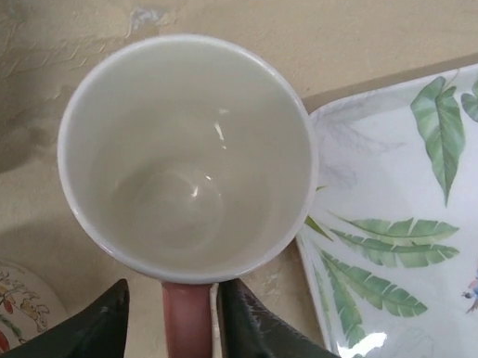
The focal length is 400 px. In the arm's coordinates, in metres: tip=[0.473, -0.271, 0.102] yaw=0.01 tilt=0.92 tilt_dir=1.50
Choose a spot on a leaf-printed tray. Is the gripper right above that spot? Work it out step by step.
Leaf-printed tray: at (444, 236)
Going straight down, the gripper lands at: (181, 287)
Error right in the image ~ 0.162 m
Error up in the image ~ 0.023 m
Image right, in the arm's axes = (cos(yaw), sin(yaw)) = (cos(0.01), sin(0.01)) = (1.000, 0.010)
Image up, in the arm's axes = (-sin(yaw), cos(yaw)) = (-0.010, 1.000)
Move = error right * image right + error up * image up = 0.162 * (1.000, 0.010) + 0.023 * (-0.010, 1.000) = (0.162, 0.025) m
New position = tip + move = (0.473, -0.271) + (0.162, 0.025) = (0.635, -0.246) m
Length of the move = sqrt(0.162**2 + 0.025**2) = 0.164 m
Lined up (within 0.02 m)? 0.164 >= 0.02, so no
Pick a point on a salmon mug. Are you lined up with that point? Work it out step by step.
Salmon mug: at (187, 144)
Going straight down, the gripper lands at: (181, 287)
Error right in the image ~ 0.002 m
Error up in the image ~ 0.055 m
Image right, in the arm's axes = (cos(yaw), sin(yaw)) = (cos(0.01), sin(0.01)) = (1.000, 0.010)
Image up, in the arm's axes = (-sin(yaw), cos(yaw)) = (-0.010, 1.000)
Move = error right * image right + error up * image up = 0.002 * (1.000, 0.010) + 0.055 * (-0.010, 1.000) = (0.001, 0.055) m
New position = tip + move = (0.473, -0.271) + (0.001, 0.055) = (0.474, -0.216) m
Length of the move = sqrt(0.001**2 + 0.055**2) = 0.055 m
Lined up (within 0.02 m)? 0.055 >= 0.02, so no
